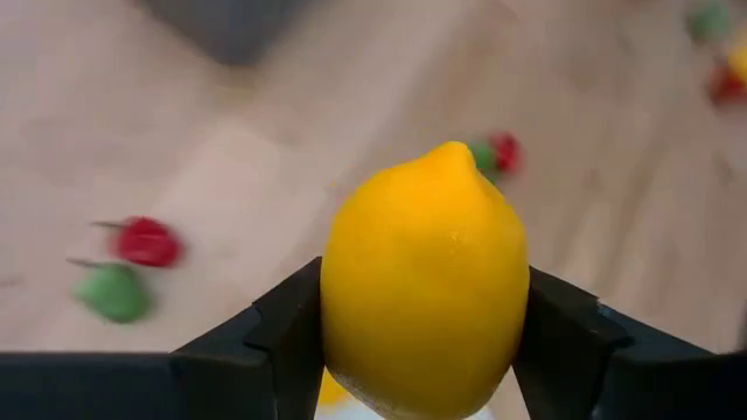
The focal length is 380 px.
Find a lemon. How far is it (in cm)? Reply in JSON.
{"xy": [426, 267], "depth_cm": 7.0}
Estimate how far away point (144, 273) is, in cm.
23.5
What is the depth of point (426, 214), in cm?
7.1
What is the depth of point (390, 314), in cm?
7.1
